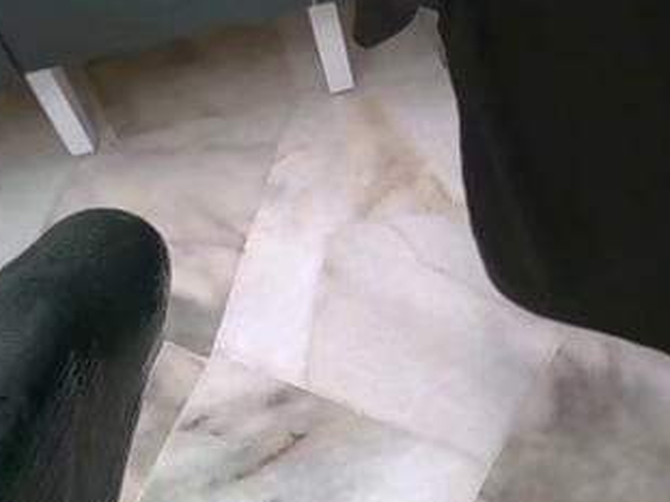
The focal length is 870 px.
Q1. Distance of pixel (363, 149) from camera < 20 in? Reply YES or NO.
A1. NO

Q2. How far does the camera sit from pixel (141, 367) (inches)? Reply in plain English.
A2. Measured from the camera, pixel (141, 367) is 3.8 in away.

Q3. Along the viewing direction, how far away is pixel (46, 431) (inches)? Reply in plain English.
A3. From the viewpoint of this photo, pixel (46, 431) is 2.7 in away.

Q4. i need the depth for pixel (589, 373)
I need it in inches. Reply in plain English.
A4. The estimated depth of pixel (589, 373) from the camera is 34.9 in.

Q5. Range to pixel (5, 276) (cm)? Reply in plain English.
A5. The distance from the camera to pixel (5, 276) is 8.5 cm.

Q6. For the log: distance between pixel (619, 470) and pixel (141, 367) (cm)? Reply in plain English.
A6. Measured point to point, pixel (619, 470) and pixel (141, 367) are 80.3 cm apart.

